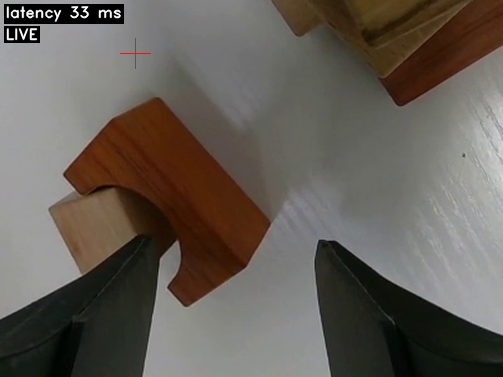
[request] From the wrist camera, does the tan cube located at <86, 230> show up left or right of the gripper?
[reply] left
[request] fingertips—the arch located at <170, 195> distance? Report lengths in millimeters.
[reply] approximately 26 millimeters
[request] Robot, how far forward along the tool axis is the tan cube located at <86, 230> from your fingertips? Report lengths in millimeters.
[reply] approximately 14 millimeters
